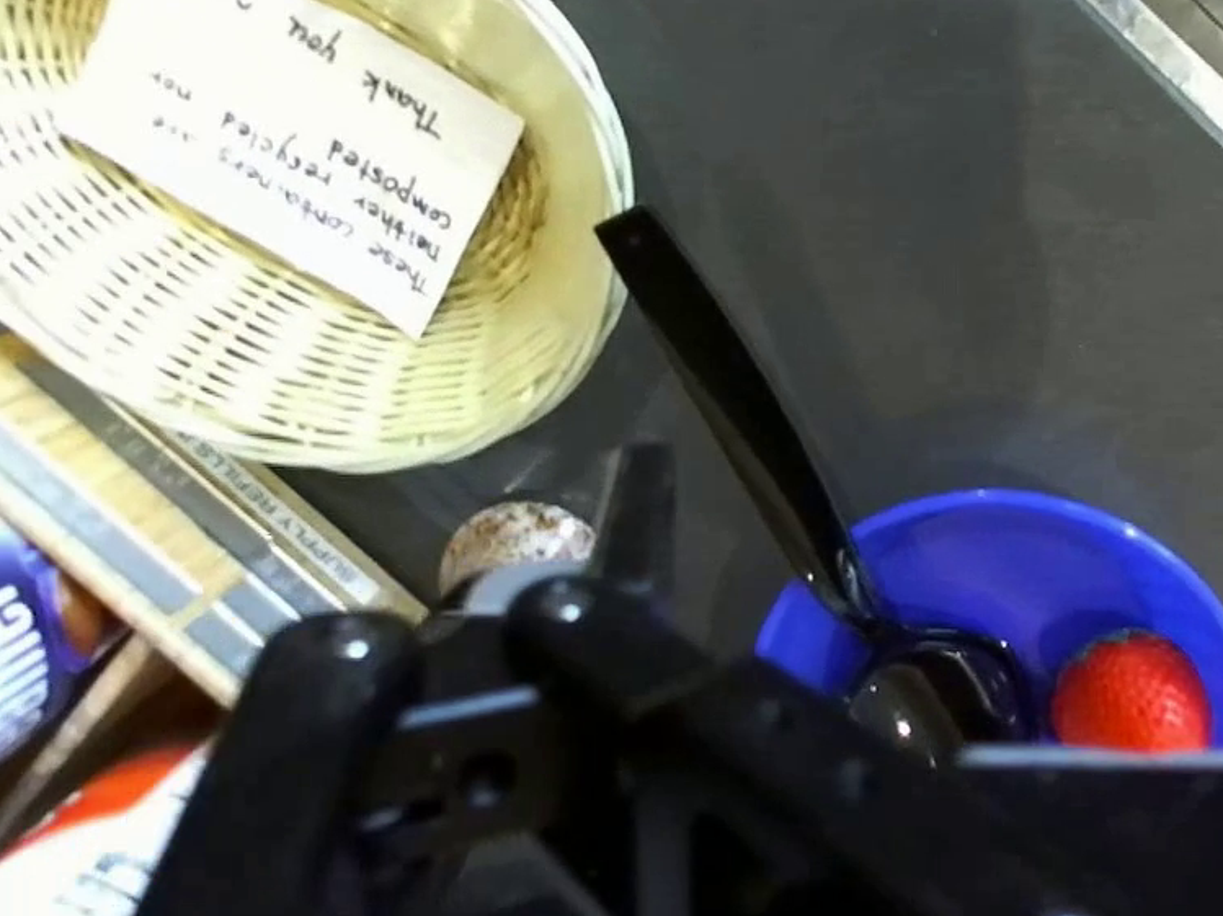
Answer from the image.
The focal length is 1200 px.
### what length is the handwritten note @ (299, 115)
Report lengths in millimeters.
124mm

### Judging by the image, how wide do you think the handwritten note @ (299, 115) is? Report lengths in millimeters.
75mm

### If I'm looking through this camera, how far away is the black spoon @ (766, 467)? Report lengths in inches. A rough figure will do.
13in

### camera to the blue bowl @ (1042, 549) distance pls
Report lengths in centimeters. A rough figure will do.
34cm

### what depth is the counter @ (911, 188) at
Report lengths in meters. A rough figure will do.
0.35m

